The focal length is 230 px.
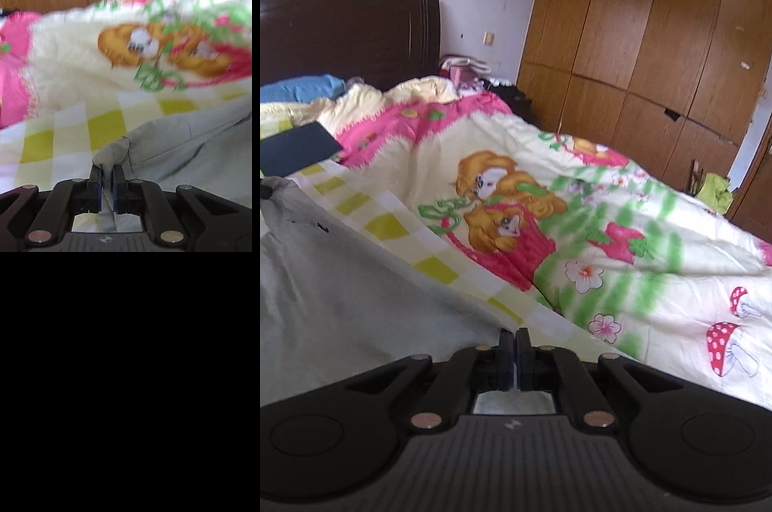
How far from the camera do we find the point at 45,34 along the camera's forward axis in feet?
2.022

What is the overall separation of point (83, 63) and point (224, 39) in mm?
343

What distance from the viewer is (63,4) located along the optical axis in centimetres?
172.6

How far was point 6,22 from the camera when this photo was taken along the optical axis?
0.802m

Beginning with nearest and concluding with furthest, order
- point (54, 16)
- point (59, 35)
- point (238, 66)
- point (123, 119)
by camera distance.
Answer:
point (123, 119)
point (238, 66)
point (59, 35)
point (54, 16)

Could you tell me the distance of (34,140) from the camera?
335mm

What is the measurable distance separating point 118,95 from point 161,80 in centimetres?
11.4

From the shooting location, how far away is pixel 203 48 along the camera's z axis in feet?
1.475

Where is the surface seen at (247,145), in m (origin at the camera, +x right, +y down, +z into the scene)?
(0.139, 0.023, 0.230)

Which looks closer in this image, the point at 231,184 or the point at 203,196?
the point at 203,196

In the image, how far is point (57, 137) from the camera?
1.087 ft

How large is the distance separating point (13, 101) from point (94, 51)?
0.756 ft

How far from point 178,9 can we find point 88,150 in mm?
613

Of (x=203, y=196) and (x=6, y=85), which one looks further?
(x=6, y=85)

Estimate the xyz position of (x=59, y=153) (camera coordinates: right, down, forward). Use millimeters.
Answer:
(-94, 39, 309)

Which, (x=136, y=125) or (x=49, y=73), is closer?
(x=136, y=125)

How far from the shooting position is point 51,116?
365 millimetres

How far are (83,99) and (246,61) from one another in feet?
1.090

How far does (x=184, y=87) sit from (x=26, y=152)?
29.2cm

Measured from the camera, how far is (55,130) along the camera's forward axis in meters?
0.341

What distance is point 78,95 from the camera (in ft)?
1.241

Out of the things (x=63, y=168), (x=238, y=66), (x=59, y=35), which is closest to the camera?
(x=63, y=168)

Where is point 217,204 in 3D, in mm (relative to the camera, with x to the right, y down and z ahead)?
(38, 32, 82)
